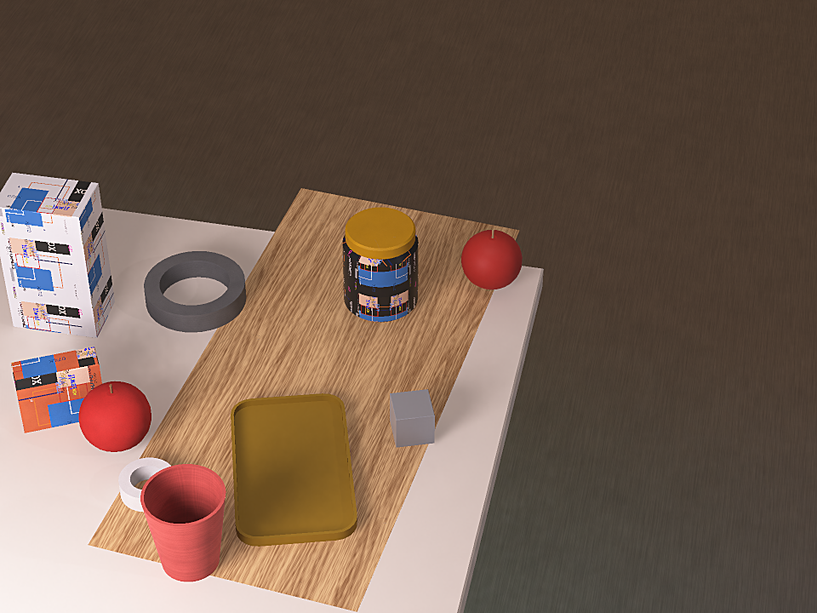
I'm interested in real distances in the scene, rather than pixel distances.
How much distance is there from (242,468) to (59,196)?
0.340 metres

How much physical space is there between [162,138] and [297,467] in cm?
174.9

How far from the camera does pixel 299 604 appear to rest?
1.579 m

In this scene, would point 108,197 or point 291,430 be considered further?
point 108,197

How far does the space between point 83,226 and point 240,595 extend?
1.397 feet

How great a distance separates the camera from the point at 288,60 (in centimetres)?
355.6

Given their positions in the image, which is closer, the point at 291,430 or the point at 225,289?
the point at 291,430

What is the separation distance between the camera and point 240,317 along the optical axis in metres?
1.879

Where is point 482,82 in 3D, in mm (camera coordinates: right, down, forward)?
(148, -451, 3499)

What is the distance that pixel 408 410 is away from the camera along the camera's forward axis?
5.627 feet

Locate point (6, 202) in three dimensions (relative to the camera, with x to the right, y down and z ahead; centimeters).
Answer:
(-40.8, -10.6, 176.6)

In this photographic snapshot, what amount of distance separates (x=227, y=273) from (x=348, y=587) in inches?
17.53

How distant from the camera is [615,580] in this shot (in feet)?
8.248

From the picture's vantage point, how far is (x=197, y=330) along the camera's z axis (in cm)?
185.9

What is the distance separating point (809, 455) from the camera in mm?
2707

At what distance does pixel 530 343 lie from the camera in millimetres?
2902

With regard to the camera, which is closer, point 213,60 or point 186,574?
point 186,574
